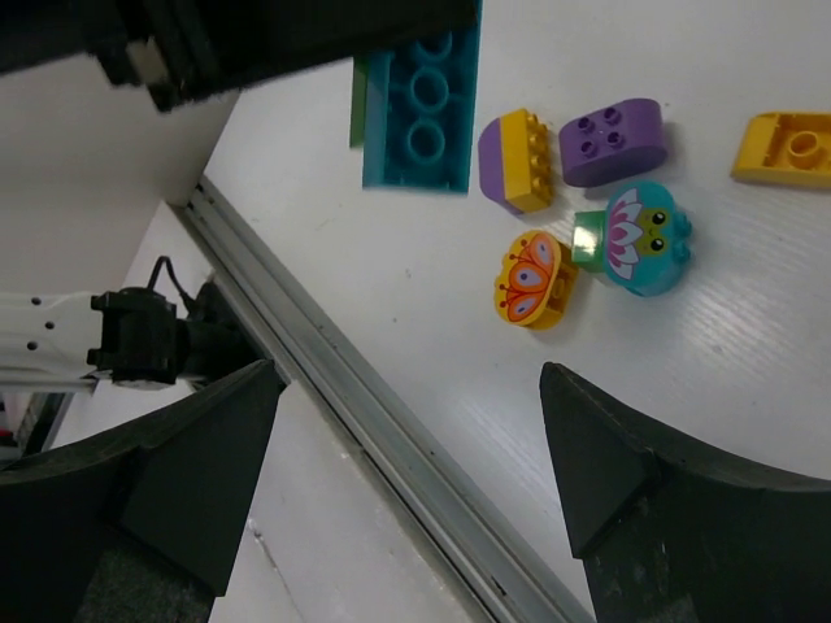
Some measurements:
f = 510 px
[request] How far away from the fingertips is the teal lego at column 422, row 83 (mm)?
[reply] 91
